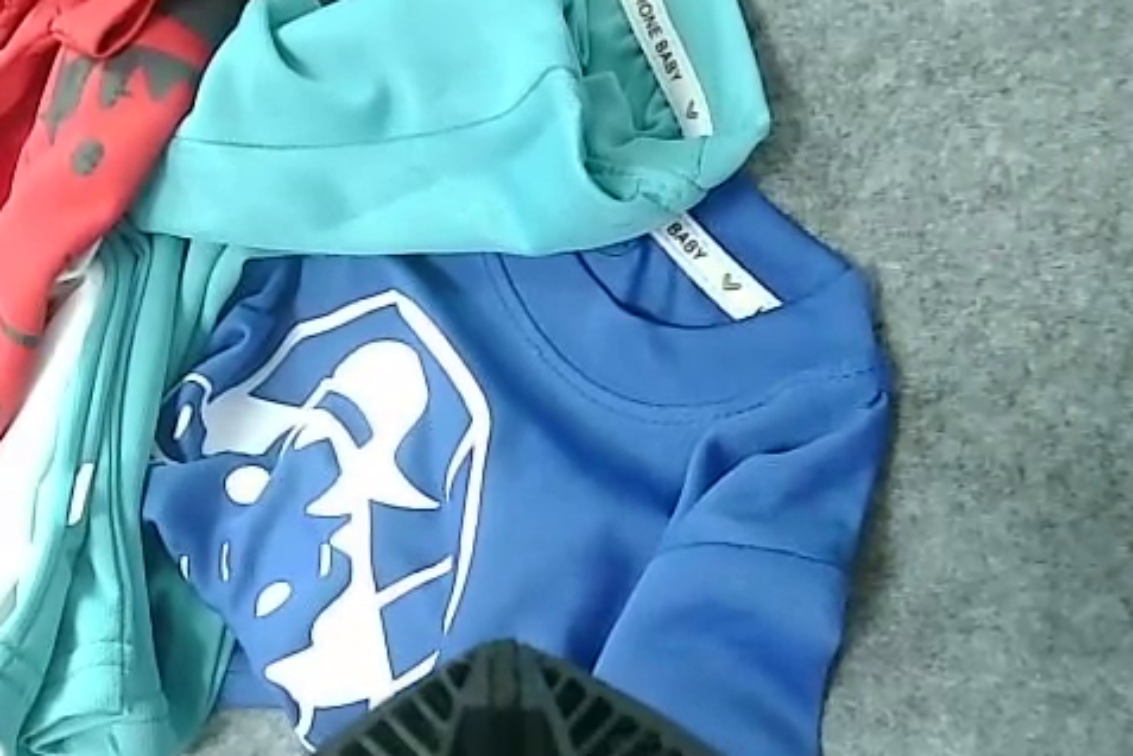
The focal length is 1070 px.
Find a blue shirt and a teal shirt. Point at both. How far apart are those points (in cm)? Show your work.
Blue shirt: at (599, 457), depth ~ 26.3 cm
Teal shirt: at (469, 101), depth ~ 25.8 cm
Gap across the image ~ 9.1 cm
Depth gap = 26.3 - 25.8 = 0.5 cm
Total distance = sqrt(gap across the image**2 + depth gap**2) = sqrt(9.1**2 + 0.5**2) = 9.1 cm
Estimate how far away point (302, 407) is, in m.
0.305
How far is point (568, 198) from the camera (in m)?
0.237
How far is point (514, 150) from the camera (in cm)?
25.5
